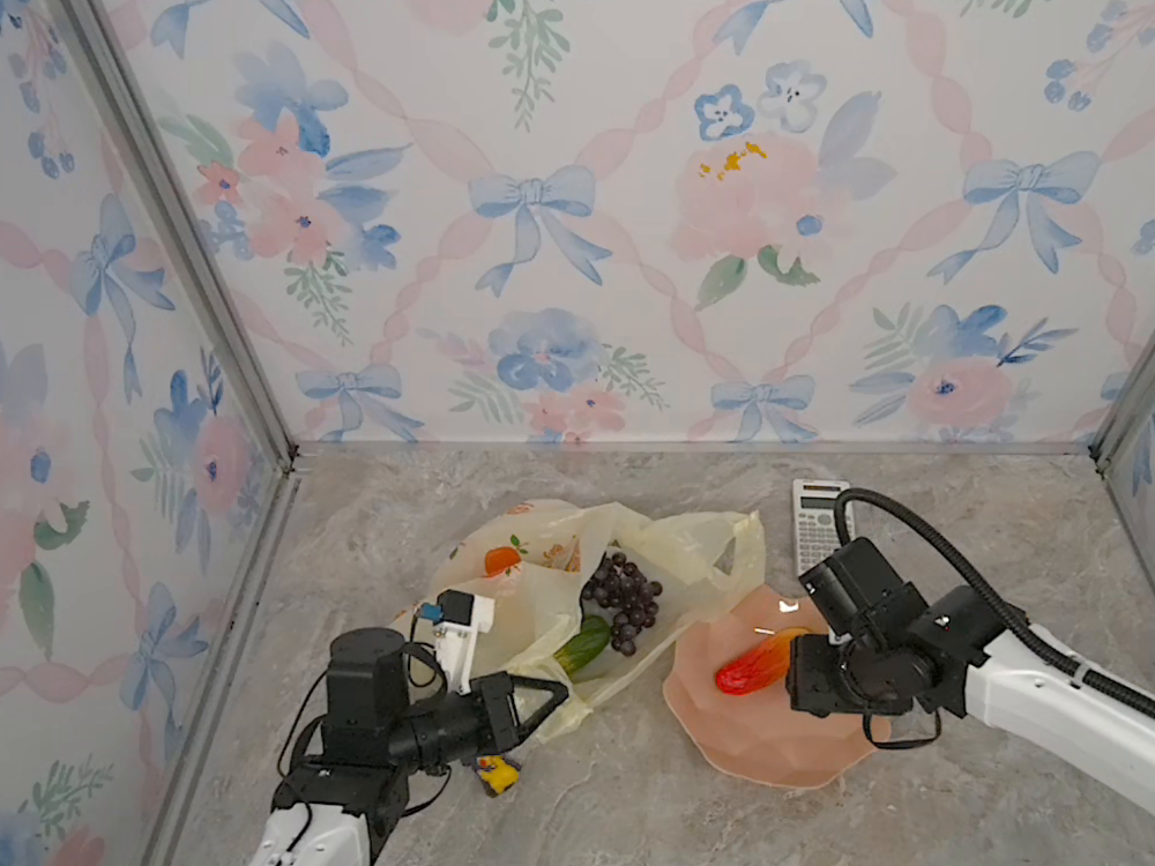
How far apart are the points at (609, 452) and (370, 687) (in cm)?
67.0
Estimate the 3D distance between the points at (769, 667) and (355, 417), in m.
0.704
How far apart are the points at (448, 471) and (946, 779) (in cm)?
76.1
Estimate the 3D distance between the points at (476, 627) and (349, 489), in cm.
53.8
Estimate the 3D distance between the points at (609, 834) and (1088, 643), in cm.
62.2
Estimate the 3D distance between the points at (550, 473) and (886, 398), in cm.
49.1
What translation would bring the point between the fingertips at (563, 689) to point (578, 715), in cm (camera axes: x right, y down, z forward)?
1.6, 2.0, -2.1
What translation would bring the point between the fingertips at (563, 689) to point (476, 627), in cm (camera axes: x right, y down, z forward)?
-7.2, -6.4, -4.8
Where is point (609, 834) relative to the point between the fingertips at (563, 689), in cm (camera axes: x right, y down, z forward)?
4.0, 16.2, 7.6
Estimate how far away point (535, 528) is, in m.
1.031
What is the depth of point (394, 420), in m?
1.252
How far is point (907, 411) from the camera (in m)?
1.249
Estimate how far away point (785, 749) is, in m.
0.938
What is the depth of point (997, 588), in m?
1.099
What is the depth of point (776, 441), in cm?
129.4
